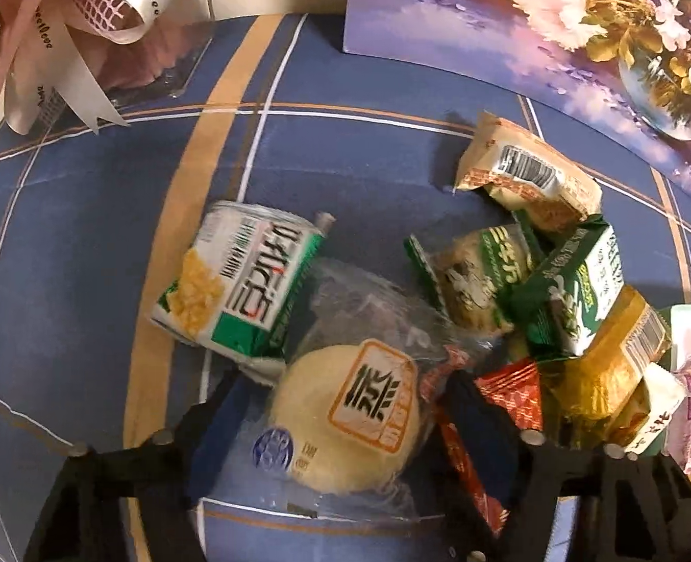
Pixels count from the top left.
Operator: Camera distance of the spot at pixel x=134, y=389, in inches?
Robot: Depth: 4.9 in.
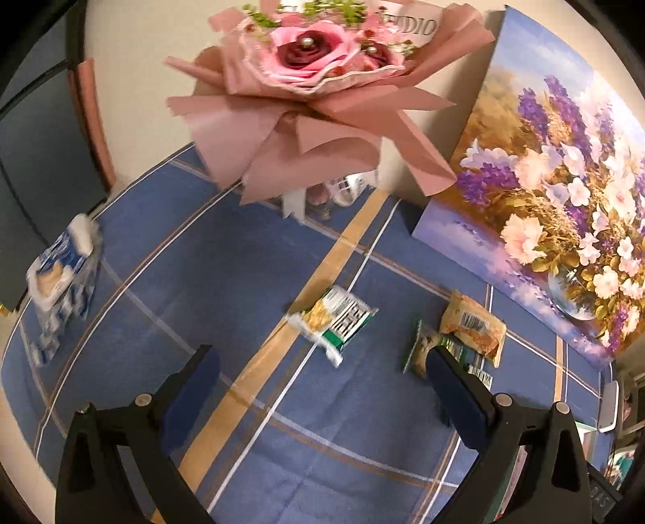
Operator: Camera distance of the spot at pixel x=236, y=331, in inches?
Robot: Depth: 9.4 in.
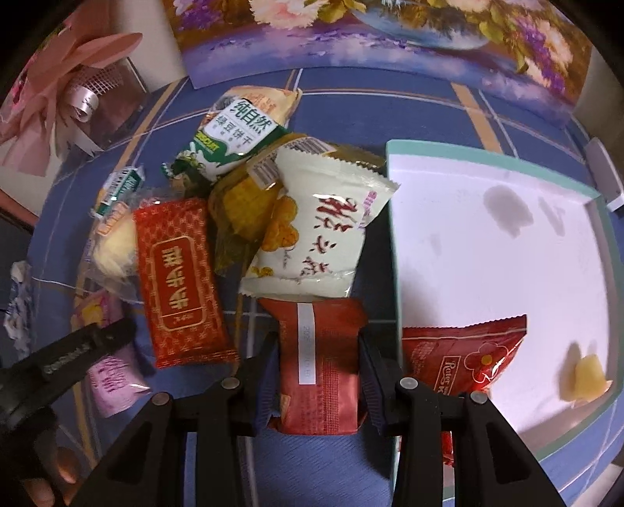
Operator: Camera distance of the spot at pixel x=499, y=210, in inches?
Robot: Depth: 5.7 in.
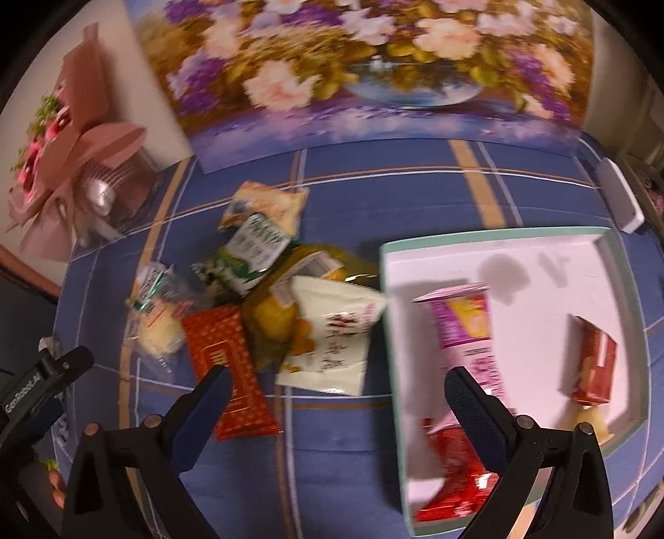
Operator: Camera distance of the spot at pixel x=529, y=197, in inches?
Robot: Depth: 8.6 in.
